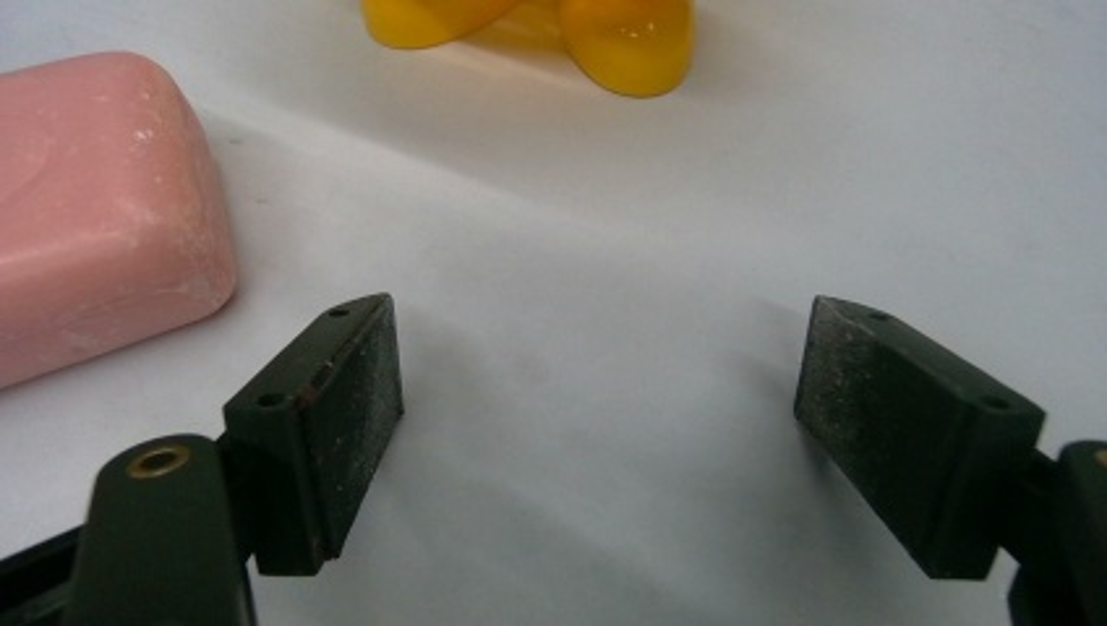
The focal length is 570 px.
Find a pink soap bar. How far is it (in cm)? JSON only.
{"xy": [116, 259], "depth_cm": 9.0}
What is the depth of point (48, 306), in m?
0.09
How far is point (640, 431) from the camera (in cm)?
10.1
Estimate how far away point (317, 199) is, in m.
0.12
